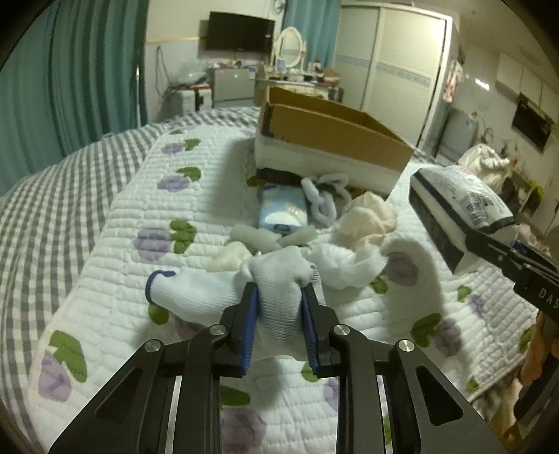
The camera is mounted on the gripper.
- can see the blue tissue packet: yes
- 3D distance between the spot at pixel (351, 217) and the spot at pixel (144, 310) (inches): 8.7
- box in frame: yes
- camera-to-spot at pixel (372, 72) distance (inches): 70.9
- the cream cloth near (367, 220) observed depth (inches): 7.8
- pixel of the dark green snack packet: no dark green snack packet in this image
